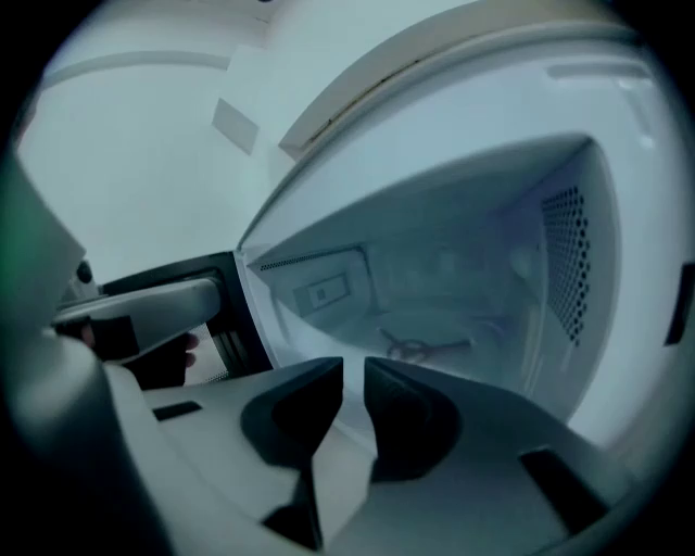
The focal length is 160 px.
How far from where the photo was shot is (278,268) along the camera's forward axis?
0.772ft

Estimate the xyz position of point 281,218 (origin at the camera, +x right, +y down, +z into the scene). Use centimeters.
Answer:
(-4.5, -3.8, 9.8)

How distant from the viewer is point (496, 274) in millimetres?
221

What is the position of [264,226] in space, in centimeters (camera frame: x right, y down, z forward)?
(-7.0, -4.2, 12.1)

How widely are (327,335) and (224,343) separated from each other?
0.17 meters

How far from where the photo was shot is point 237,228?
0.50 meters

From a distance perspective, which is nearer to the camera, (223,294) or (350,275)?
(223,294)

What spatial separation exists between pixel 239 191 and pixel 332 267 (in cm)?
50.7

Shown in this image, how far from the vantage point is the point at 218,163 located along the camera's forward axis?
17.22 inches

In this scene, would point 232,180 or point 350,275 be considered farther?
point 232,180

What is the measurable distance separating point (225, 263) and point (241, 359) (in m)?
0.14

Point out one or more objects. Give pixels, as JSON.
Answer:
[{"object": "plate", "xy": [455, 325]}]

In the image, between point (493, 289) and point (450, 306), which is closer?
point (493, 289)

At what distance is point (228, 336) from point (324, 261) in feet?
0.68

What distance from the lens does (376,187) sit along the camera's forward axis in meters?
0.05

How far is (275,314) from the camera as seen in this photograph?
0.748ft

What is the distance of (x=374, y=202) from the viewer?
0.07 m

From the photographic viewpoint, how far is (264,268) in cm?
21.8
